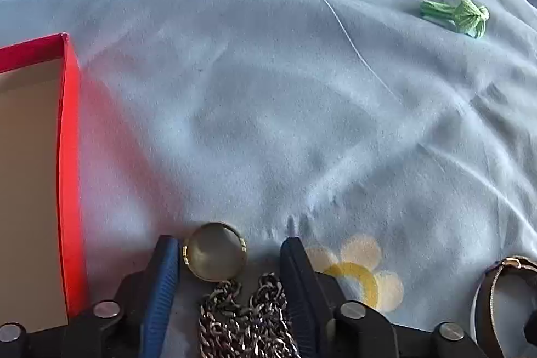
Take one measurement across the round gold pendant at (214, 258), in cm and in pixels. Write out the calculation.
Physical size ≈ 2.2 cm
Edge pixels: (211, 222), (217, 282)
Apparent size = sqrt((217 - 211)^2 + (282 - 222)^2) = 60 px
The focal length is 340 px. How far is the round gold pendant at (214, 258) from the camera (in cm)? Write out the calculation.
Distance = focal length * physical size / apparent size = 340 * 2.2 / 60 = 12.5 cm
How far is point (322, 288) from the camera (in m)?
0.09
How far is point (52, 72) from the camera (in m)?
0.14
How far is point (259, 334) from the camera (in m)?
0.11
